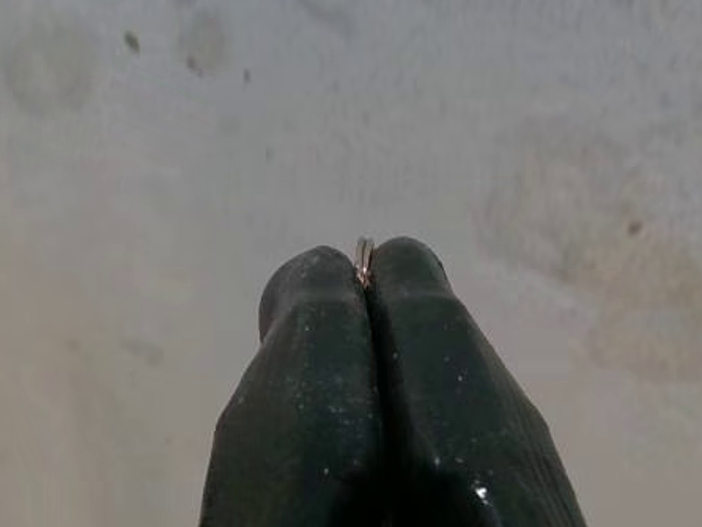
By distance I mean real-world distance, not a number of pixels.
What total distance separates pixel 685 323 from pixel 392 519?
0.579ft

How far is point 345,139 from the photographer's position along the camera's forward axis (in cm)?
24.2

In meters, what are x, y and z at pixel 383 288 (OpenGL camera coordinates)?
(0.004, -0.003, -0.084)

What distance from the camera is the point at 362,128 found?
237mm

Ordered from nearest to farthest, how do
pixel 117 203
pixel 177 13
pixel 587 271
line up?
pixel 587 271
pixel 177 13
pixel 117 203

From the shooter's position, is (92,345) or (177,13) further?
(92,345)

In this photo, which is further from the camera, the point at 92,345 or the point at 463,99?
the point at 92,345

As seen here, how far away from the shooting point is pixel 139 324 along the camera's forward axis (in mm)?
361

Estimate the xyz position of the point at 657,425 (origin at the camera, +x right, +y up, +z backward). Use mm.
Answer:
(105, -56, -226)

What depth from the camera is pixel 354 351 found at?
6.8 centimetres

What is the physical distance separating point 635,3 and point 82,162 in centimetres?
26.6

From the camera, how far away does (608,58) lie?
186mm

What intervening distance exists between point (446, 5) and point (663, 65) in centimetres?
6.7

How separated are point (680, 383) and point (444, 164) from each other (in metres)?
0.107

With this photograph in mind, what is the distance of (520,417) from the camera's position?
63 mm

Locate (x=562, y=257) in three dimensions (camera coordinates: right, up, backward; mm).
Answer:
(71, 2, -219)

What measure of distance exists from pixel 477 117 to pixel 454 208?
0.113ft

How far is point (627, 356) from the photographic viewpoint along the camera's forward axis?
0.726 ft

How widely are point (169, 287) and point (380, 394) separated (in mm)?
282

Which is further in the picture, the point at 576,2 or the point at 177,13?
the point at 177,13

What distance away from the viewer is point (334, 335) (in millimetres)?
69

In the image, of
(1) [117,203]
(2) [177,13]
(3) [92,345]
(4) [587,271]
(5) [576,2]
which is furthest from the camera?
(3) [92,345]

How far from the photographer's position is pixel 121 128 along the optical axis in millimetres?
301
